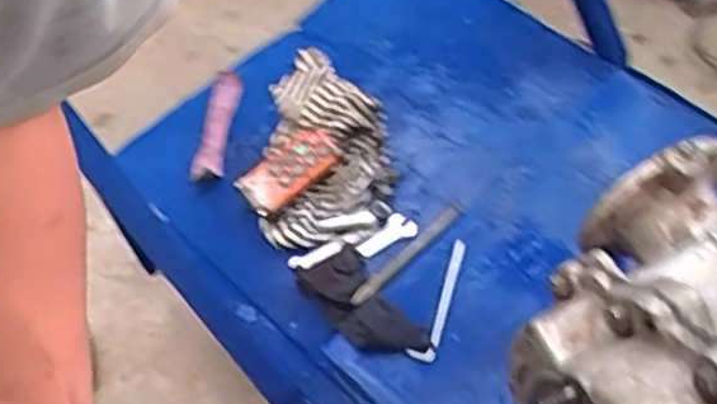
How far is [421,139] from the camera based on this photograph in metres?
1.265

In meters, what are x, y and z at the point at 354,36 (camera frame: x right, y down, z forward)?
(-0.007, -0.293, 1.384)

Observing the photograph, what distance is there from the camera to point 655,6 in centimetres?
166.9

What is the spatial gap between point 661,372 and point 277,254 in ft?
2.102

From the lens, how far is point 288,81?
1273mm

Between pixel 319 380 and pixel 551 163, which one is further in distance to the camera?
pixel 551 163

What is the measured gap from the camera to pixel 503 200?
1182 mm

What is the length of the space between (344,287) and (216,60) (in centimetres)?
67.1

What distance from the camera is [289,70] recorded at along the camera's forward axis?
128.2 centimetres

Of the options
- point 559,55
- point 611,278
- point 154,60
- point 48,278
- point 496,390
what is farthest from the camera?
point 154,60

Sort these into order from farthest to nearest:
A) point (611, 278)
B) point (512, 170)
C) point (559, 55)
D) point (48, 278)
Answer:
point (559, 55) > point (512, 170) > point (611, 278) > point (48, 278)

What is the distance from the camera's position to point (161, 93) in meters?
1.563

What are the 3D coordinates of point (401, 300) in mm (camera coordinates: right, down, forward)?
(61, 140, 1114)

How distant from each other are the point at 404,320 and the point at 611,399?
0.455 m

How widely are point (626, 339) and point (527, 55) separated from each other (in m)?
0.718

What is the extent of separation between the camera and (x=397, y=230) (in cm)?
117.5

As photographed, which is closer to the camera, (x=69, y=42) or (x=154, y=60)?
(x=69, y=42)

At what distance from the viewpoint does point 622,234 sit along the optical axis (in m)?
0.922

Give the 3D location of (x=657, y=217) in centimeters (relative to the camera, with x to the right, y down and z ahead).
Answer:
(33.7, 1.8, 87.7)

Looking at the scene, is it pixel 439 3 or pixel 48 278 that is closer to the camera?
pixel 48 278

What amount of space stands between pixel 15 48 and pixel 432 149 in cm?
94.4

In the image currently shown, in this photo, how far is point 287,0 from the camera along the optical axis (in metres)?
1.767

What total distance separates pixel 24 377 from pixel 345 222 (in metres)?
0.751
